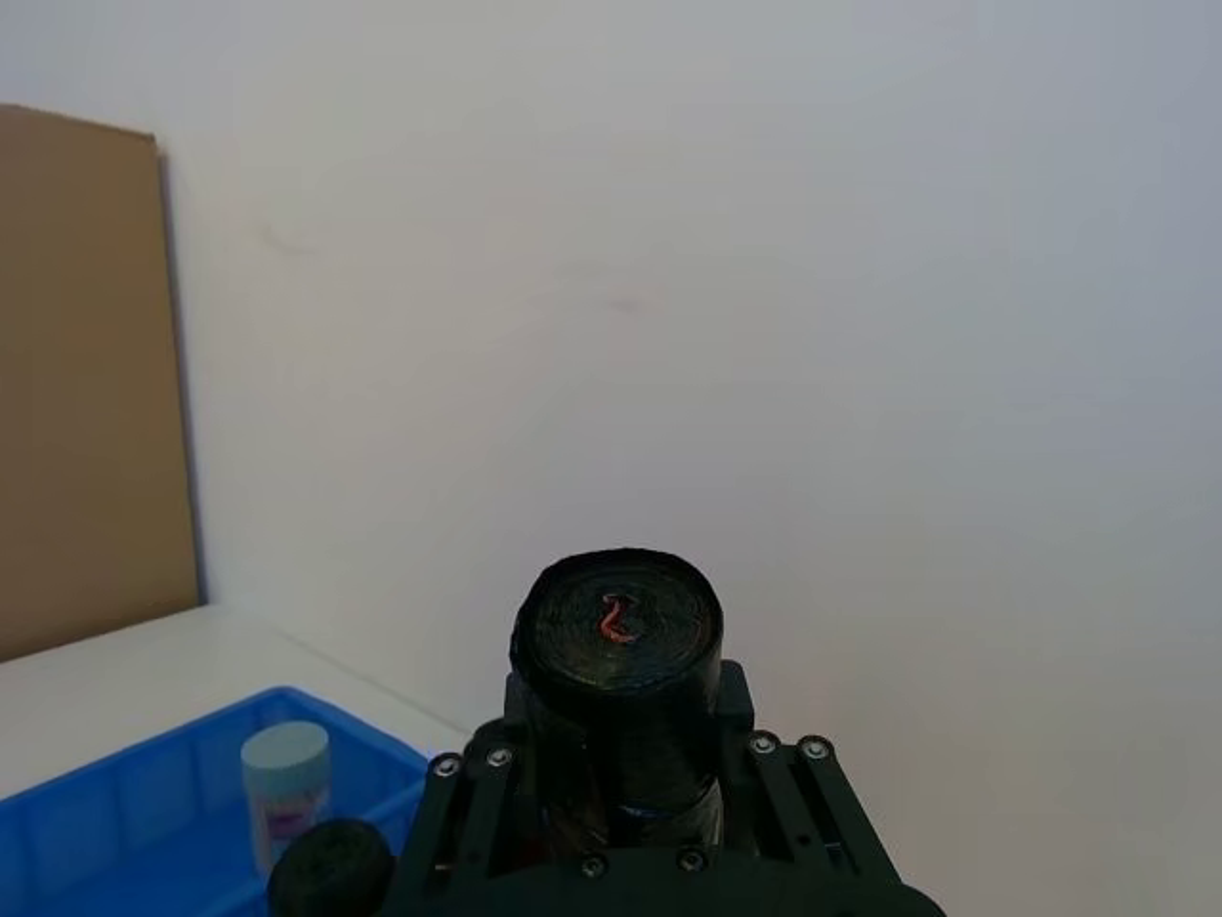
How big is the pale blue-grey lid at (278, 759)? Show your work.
Actual span ≈ 4.7 cm
Endpoints: (242, 766), (326, 751)
Span in the image = sqrt((326 - 242)^2 + (766 - 751)^2) = 85 px
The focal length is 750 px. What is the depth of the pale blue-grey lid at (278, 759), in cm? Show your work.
Depth = focal length * actual span / span in the image = 750 * 4.7 / 85 = 41.5 cm
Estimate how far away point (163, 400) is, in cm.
79.7
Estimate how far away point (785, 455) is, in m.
0.41
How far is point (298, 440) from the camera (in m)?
0.70
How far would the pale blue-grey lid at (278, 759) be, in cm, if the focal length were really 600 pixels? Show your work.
Depth = focal length * actual span / span in the image = 600 * 4.7 / 85 = 33.2 cm
